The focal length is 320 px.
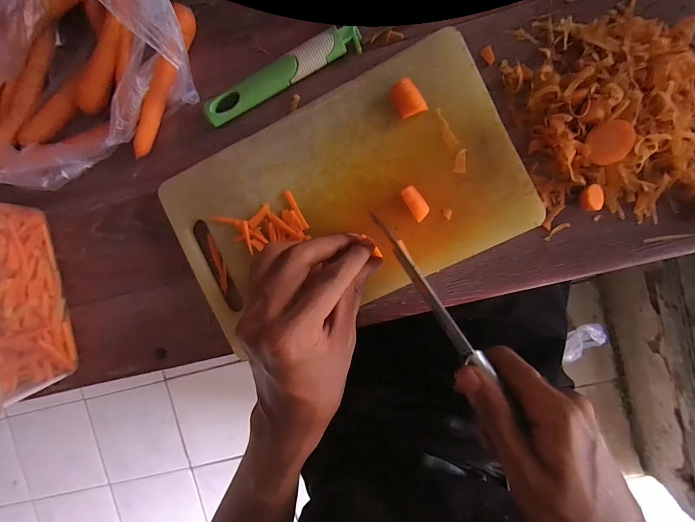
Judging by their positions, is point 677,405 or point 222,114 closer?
point 222,114

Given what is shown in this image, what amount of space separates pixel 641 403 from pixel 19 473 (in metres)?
2.038

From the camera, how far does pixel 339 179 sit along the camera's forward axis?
0.760 ft

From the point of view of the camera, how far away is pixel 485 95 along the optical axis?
0.714 feet

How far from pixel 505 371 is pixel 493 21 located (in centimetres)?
23.5

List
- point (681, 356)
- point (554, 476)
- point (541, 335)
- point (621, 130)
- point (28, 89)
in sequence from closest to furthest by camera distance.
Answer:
point (554, 476), point (621, 130), point (28, 89), point (541, 335), point (681, 356)

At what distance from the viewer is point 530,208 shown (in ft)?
0.716

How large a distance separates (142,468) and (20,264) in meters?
1.287

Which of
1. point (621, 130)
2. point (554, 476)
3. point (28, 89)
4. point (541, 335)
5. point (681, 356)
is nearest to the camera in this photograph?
point (554, 476)

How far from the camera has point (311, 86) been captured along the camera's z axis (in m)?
0.234

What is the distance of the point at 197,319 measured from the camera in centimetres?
27.5

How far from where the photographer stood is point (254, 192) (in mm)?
238

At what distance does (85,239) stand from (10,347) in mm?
95

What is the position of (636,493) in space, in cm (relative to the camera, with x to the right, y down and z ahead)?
(153.3, 123.4, 172.0)

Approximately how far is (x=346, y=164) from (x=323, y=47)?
0.081 metres

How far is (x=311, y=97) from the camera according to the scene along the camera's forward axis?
234 mm

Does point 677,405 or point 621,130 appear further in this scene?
point 677,405

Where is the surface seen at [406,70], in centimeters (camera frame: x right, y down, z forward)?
(4.0, -13.0, 22.2)

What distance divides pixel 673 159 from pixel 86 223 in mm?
428

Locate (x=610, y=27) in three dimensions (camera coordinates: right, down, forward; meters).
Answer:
(0.170, -0.151, 0.210)

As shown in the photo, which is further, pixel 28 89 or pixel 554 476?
pixel 28 89

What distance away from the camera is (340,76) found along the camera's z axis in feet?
0.755

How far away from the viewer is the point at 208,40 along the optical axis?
0.244 metres
